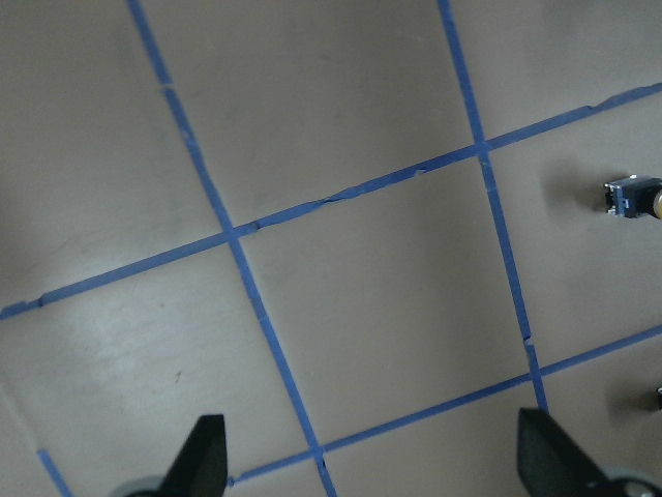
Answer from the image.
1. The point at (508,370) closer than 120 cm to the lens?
yes
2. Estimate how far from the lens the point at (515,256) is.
Somewhere near 46.0 cm.
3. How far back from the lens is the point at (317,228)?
43.4 cm or so.
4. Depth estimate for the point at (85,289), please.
Roughly 42.5 cm from the viewpoint.
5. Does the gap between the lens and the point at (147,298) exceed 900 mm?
no
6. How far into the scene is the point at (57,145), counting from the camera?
Maybe 39.5 cm.
